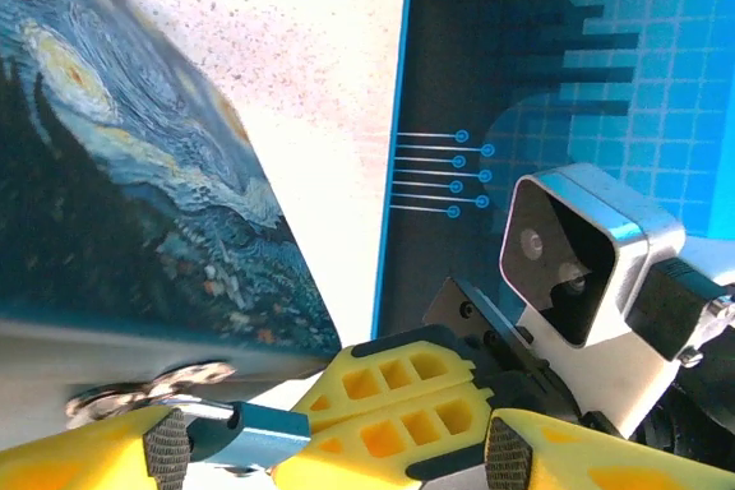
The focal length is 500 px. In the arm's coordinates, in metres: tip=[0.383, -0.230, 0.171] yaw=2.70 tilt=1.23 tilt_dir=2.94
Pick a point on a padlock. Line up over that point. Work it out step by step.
Padlock: at (253, 438)
Where the gripper would land: left of the image
Gap right in the image ≈ 0.019 m
Gap up in the image ≈ -0.022 m
Image right, in the arm's axes = (cos(yaw), sin(yaw)) = (cos(2.70), sin(2.70)) = (-0.904, 0.427)
Image up, in the arm's axes = (-sin(yaw), cos(yaw)) = (-0.427, -0.904)
Move = gap right × image right + gap up × image up = 0.019 × (-0.904, 0.427) + (-0.022) × (-0.427, -0.904) = (-0.008, 0.028) m
New position = tip + move = (0.383, -0.230) + (-0.008, 0.028) = (0.375, -0.202) m
Distance to move = √((-0.008)² + 0.028²) = 0.029 m
Lined up before the move (within 0.02 m)? 0.029 ≥ 0.02, so no
